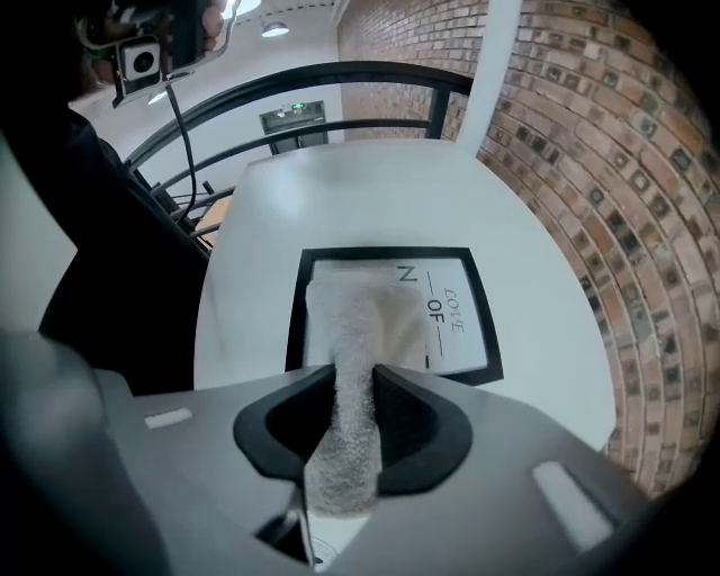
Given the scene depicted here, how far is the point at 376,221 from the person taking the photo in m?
0.21

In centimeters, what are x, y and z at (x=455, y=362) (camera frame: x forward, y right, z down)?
(13.5, 8.7, 7.3)

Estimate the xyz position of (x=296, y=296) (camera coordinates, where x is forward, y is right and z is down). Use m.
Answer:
(0.169, -0.066, 0.013)

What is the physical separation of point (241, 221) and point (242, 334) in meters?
0.18

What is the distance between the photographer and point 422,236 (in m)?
0.20

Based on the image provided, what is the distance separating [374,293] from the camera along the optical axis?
5.07 inches

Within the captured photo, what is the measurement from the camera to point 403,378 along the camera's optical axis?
8.2 cm

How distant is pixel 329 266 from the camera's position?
7.23 inches

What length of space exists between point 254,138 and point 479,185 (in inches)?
29.58

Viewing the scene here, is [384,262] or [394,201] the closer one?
[384,262]

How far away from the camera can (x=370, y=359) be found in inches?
4.10

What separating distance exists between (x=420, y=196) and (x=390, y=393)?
263 millimetres

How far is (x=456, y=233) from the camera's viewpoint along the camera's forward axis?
0.20 metres

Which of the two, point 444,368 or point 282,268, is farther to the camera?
point 282,268

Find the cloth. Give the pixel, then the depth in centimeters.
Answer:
[351, 321], 11.5 centimeters

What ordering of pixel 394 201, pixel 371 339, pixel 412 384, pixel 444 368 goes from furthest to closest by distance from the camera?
1. pixel 394 201
2. pixel 444 368
3. pixel 371 339
4. pixel 412 384

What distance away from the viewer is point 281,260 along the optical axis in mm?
190

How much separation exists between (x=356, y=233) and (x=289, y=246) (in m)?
0.08
